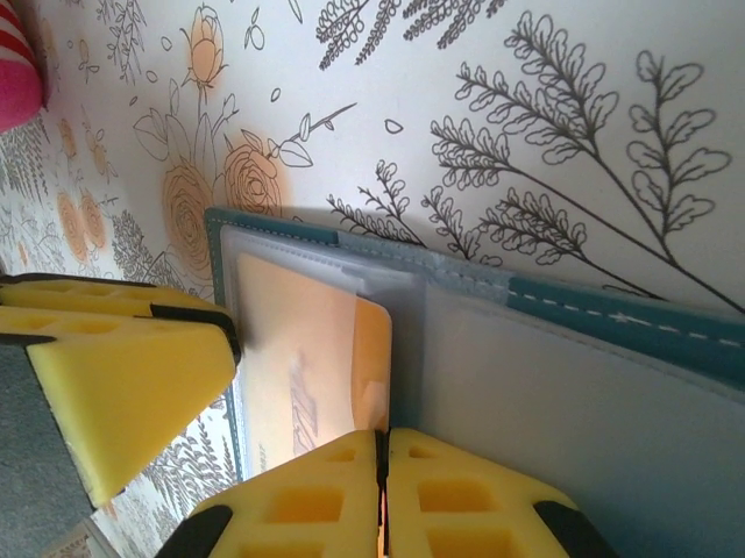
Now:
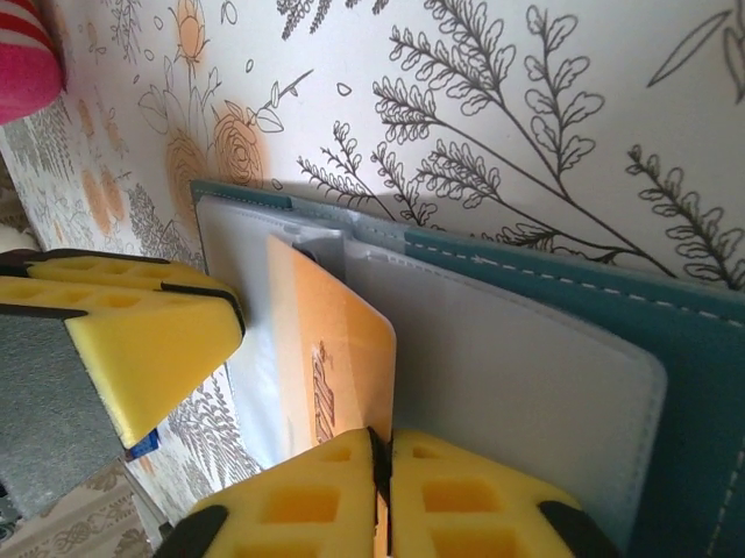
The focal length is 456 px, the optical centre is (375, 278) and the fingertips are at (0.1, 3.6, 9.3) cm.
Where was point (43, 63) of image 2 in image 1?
[24, 78]
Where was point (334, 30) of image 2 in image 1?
[386, 63]
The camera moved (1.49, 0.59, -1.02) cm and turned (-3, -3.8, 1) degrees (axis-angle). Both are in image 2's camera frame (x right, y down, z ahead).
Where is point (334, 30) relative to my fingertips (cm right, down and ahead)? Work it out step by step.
Same point in image 1: (386, 63)
Lens distortion: small
Corrected for the turn = (386, 63) rotated by (3, 3.8, -1) degrees = (413, 32)
Disparity in x = 413 − 334 = 79 px
Pixels from centre = 413 − 375 = 38 px
Depth = (focal length × move right − pixels from centre × move ahead) ÷ disparity = (456 × 1.49 − 38 × (-1.02)) ÷ 79 = (679.44 − (-38.76)) ÷ 79 = 718.2 ÷ 79 = 9.1 cm
Right of the camera = (x − centre x) × depth ÷ focal length = (334 − 375) × 9.1 ÷ 456 = -0.8 cm
Down from the camera = (y − centre y) × depth ÷ focal length = (30 − 278) × 9.1 ÷ 456 = -4.9 cm
From the fingertips = (right, down, depth) − fingertips = (-0.8, -4.9, 9.1) − (0.1, 3.6, 9.3) = (-0.9, -8.5, -0.2) cm
Between the fingers? no
